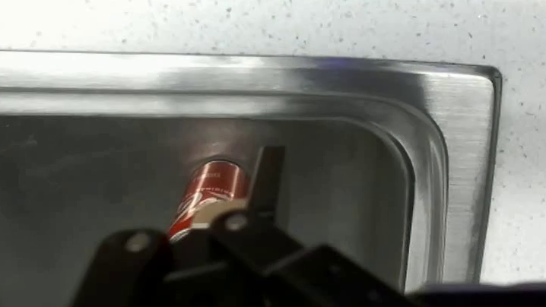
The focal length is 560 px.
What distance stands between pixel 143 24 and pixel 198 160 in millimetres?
175

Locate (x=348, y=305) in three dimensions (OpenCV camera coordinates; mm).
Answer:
(12, 23, 87)

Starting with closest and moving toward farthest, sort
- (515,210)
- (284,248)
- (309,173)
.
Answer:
(284,248)
(515,210)
(309,173)

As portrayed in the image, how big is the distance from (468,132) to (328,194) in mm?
150

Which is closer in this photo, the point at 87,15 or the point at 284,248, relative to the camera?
the point at 284,248

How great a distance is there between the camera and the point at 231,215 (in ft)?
0.395

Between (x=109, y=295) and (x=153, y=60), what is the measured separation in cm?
24.7

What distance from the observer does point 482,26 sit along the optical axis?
31.4 centimetres

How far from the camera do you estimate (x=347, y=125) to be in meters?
0.383

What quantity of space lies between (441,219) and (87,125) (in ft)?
0.943

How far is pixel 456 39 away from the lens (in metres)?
0.318

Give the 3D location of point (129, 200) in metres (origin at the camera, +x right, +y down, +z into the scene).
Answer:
(-0.122, 0.039, 0.502)

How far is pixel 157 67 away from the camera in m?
0.332

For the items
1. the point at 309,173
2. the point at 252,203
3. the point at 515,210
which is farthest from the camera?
the point at 309,173

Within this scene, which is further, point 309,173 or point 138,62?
point 309,173

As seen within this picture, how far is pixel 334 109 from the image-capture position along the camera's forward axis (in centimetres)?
33.7

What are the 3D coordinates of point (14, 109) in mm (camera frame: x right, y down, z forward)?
(-148, -26, 341)

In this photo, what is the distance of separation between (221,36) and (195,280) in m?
0.227

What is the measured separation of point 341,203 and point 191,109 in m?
0.168

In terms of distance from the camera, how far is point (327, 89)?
330 millimetres

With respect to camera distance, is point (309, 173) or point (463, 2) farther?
point (309, 173)

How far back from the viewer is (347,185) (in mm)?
440

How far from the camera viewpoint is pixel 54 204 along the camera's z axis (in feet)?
1.656
